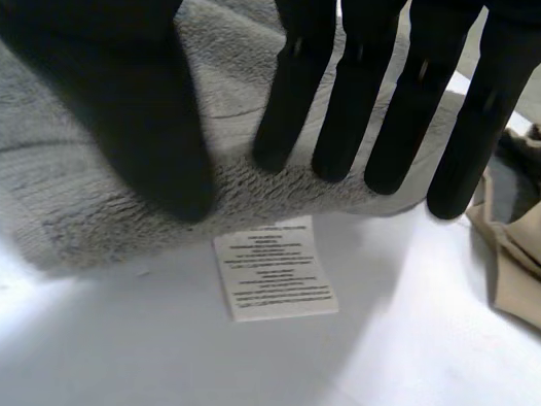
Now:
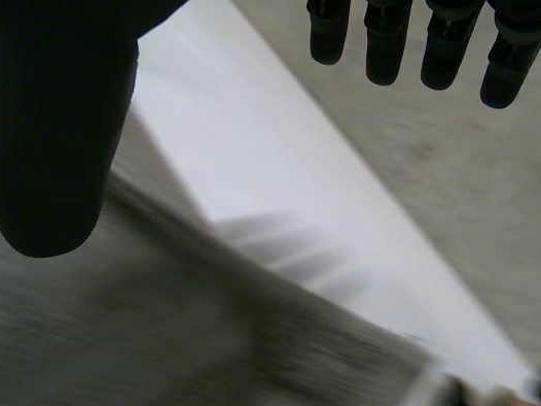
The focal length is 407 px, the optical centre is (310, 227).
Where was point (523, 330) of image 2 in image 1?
[536, 104]
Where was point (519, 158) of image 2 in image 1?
out of view
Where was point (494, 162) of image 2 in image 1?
out of view
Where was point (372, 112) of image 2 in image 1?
out of view
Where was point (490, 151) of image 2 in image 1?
out of view
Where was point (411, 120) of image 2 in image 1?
out of view
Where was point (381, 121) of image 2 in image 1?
out of view
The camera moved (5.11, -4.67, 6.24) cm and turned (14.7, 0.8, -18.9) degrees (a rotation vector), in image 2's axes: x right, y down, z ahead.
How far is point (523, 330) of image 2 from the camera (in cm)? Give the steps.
Match in image 1: (536, 104)
Lens distortion: small
With the camera's turn undone = (536, 104) rotated by (-14.7, -0.8, 18.9) degrees = (534, 286)
Disparity in y = 286 - 330 = -44 px
Pixels from centre = 286 - 227 = 59 px
Depth = (focal length * move down - pixels from centre * move ahead) / disparity = (407 * (-4.67) - 59 * 6.24) / (-44) = (-1900.69 - 368.16) / (-44) = -2268.85 / (-44) = 51.6 cm
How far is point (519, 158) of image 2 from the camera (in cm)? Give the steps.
Match in image 1: out of view, so can't triangulate
Depth ≈ 48.3 cm
